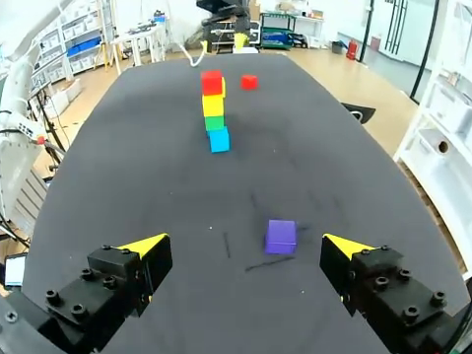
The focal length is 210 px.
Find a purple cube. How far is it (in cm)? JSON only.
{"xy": [282, 235], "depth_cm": 20.9}
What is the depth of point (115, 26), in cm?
288.3
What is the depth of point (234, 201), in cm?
27.4
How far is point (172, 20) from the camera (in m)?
3.055
